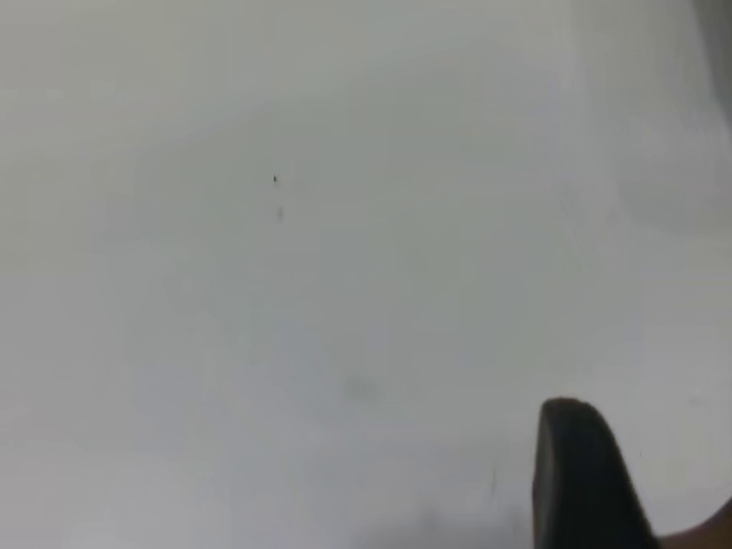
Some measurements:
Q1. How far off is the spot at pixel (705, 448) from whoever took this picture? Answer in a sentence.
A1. The spot at pixel (705, 448) sits about 17.9 inches away.

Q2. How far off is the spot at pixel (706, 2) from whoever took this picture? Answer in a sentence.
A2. The spot at pixel (706, 2) sits about 19.9 inches away.

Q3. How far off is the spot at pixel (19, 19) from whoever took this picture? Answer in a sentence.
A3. The spot at pixel (19, 19) sits about 22.8 inches away.

